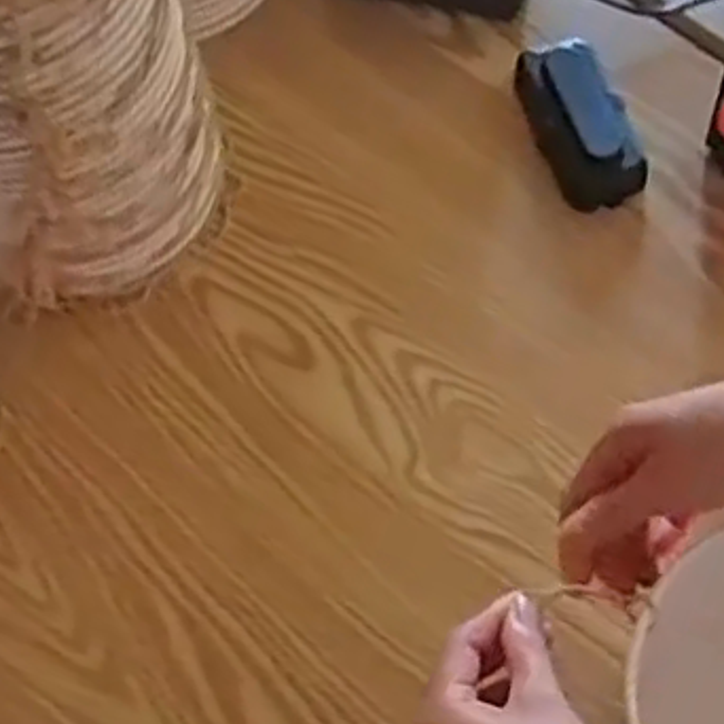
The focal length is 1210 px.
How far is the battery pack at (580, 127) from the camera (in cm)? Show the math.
Edges: (545, 47), (616, 209)
Physical span ≈ 10.5 cm
Span in pixels = √((616 - 545)² + (209 - 47)²) = 177 px
Depth = focal length × physical span / span in pixels = 1210 × 10.5 / 177 = 71.8 cm
